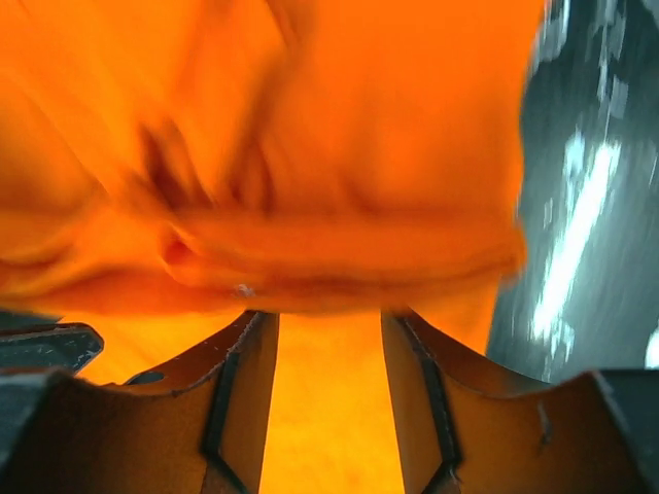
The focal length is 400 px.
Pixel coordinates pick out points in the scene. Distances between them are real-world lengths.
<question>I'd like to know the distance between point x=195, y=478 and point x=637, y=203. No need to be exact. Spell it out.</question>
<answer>Fifteen centimetres.</answer>
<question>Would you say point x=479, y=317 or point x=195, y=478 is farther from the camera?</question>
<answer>Point x=479, y=317.</answer>
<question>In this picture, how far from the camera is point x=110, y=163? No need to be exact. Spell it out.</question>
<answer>Fourteen centimetres.</answer>
